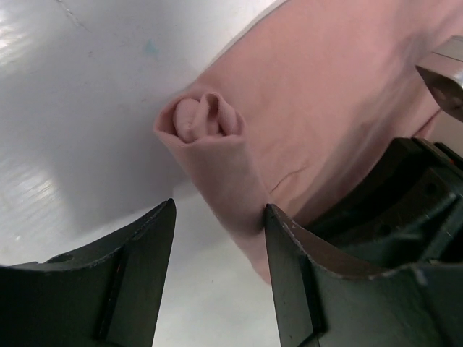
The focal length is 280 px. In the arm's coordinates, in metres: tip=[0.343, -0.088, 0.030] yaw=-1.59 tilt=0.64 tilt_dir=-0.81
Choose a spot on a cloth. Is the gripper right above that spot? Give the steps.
Cloth: pixel (286, 122)
Spot straight below the gripper: (219, 208)
Error right in the image ≈ 0.055 m
Error up in the image ≈ 0.035 m
Image right, in the arm's axes = (cos(yaw), sin(yaw)) = (cos(-1.59), sin(-1.59)) = (-0.019, -1.000)
Image up, in the arm's axes = (-sin(yaw), cos(yaw)) = (1.000, -0.019)
Move = error right × image right + error up × image up = 0.055 × (-0.019, -1.000) + 0.035 × (1.000, -0.019) = (0.034, -0.056) m
Target = tip + move = (0.343, -0.088) + (0.034, -0.056) = (0.377, -0.144) m
Length of the move = √(0.034² + (-0.056)²) = 0.066 m
Lined up (within 0.02 m)? 0.066 ≥ 0.02, so no
